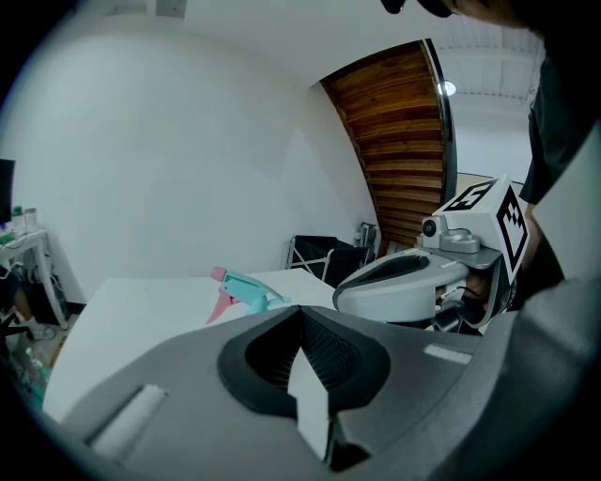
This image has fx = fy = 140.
Distance from camera: which is greater, point (232, 230) or point (278, 243)?
1: point (232, 230)
2: point (278, 243)

2

Estimate how far from the lens point (240, 235) is.
1: 239.9 cm
2: 118.0 cm

2

Please tell me the depth of point (345, 223) as seen from the camera.
1: 211.6 cm
2: 379.7 cm
3: 681.2 cm

1

Tell me how far into the scene point (275, 210) sits, measured from the camera.
1: 48.6 cm
2: 134.3 cm
3: 80.8 cm

2

Between point (278, 243) and point (345, 223), what's the distance?
1: 116.8 cm
2: 55.3 cm

1

